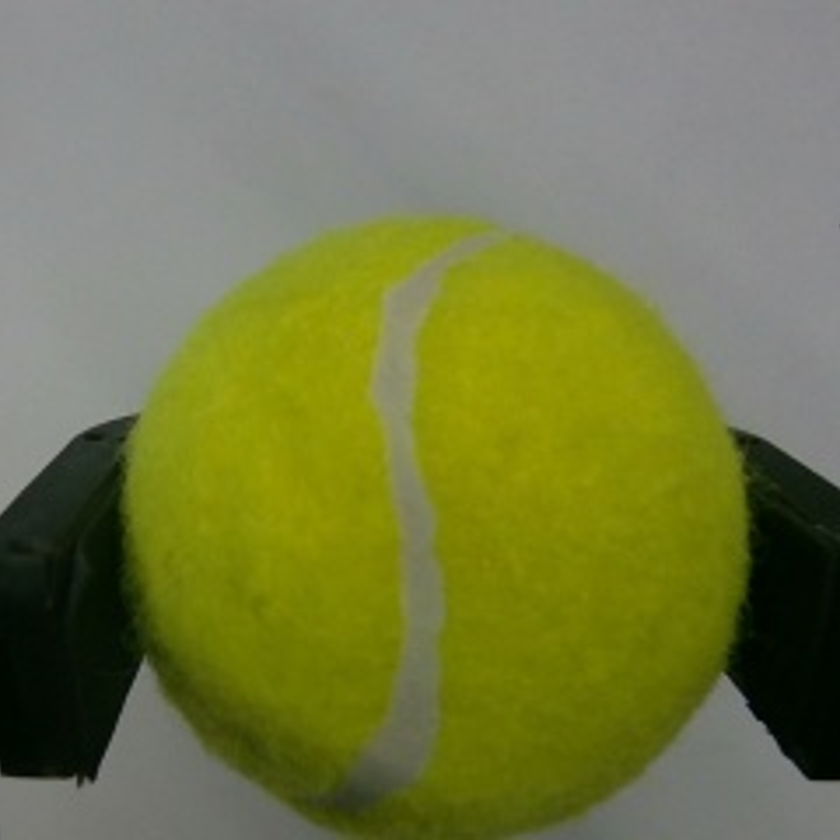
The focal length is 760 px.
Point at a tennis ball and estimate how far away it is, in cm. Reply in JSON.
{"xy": [435, 509], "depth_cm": 6.0}
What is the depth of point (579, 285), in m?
0.071
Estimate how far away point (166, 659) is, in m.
0.071
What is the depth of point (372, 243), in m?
0.072
